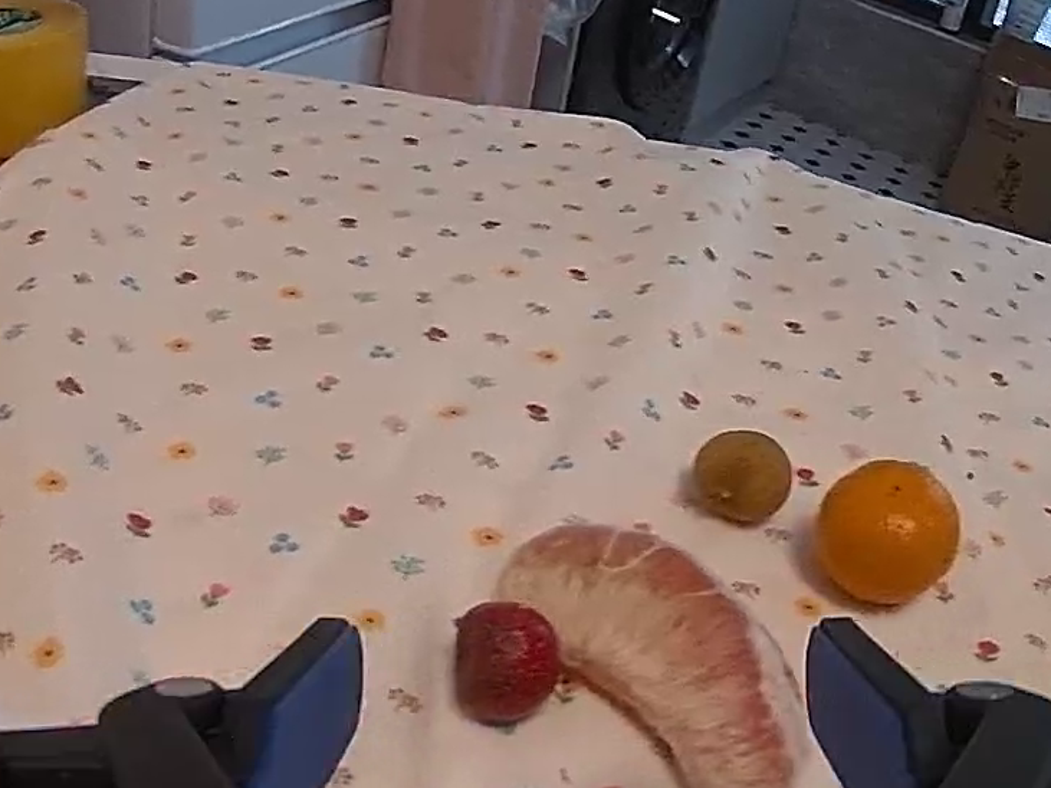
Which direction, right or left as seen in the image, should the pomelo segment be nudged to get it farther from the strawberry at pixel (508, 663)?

right

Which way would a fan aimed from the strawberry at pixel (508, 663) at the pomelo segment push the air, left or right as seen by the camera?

right

